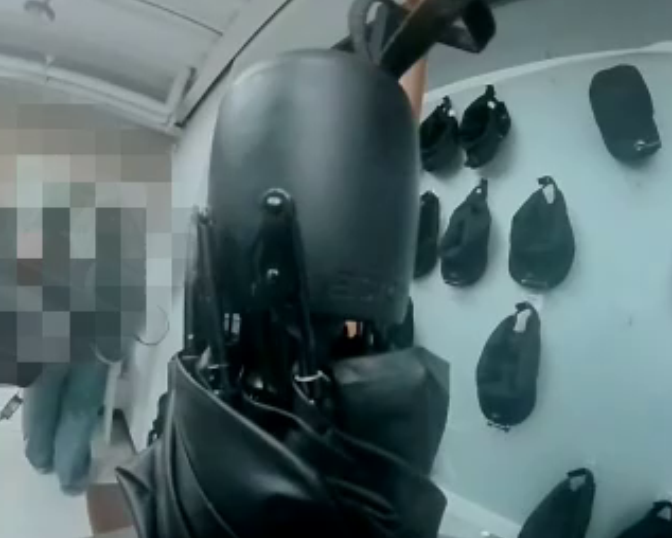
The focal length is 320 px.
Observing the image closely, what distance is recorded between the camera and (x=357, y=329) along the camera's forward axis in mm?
89

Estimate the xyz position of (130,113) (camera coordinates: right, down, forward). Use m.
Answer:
(-1.617, -1.407, 2.360)

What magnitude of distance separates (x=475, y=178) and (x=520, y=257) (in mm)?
304

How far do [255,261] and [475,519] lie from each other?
850 millimetres

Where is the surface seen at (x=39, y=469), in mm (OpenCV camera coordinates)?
(-1573, 972, 1018)

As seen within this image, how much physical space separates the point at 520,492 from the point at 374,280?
2.553 ft

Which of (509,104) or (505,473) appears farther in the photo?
(509,104)

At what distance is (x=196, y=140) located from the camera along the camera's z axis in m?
2.187

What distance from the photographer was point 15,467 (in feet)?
3.215

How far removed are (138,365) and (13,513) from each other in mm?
1260

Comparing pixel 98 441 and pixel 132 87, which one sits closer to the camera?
pixel 98 441

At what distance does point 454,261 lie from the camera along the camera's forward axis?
2.779 feet

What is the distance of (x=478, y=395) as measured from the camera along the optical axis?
70.1 centimetres

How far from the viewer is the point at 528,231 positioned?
2.402 feet

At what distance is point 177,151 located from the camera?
264.8cm

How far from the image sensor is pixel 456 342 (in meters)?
0.823

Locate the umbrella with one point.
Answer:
(295,392)

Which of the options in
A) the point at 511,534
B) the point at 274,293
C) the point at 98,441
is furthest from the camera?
the point at 98,441
